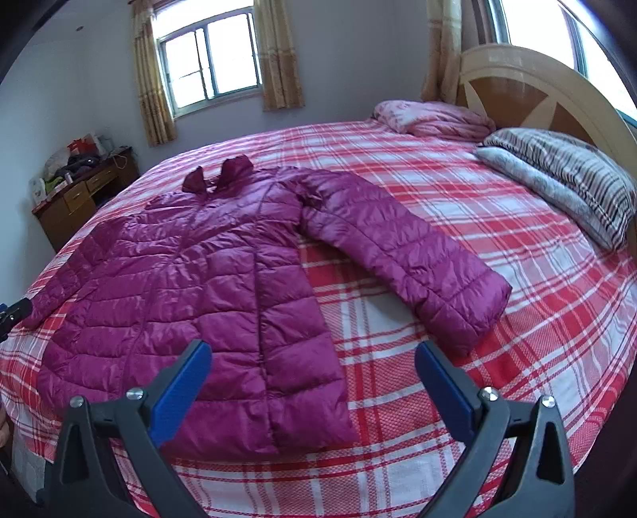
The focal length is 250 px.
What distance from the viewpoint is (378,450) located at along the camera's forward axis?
0.486 ft

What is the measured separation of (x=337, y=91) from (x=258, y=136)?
45.44 inches

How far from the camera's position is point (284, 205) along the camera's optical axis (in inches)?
14.07

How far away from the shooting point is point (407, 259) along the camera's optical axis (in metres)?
0.246

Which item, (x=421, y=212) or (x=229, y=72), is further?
(x=229, y=72)

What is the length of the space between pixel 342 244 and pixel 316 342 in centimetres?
12.1

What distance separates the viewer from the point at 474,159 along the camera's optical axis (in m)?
0.591

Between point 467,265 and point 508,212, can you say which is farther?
point 508,212

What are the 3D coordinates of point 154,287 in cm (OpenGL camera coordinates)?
(-20.1, -2.0, -27.0)

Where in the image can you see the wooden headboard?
(530, 91)

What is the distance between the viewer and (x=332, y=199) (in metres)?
0.339

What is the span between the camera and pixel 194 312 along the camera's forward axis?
0.768ft

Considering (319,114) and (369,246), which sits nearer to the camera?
(369,246)

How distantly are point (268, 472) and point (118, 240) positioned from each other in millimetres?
472

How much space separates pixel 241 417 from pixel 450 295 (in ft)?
0.687

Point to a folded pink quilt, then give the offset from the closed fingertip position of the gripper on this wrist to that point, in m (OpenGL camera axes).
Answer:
(434, 117), offset (0.538, 0.702, -0.673)

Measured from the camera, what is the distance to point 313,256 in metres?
0.301

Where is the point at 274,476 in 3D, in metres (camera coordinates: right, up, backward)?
(-0.028, -0.166, -0.144)

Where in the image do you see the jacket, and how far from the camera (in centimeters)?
(207, 279), 26.8 centimeters

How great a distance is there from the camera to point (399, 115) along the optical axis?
87.1 cm
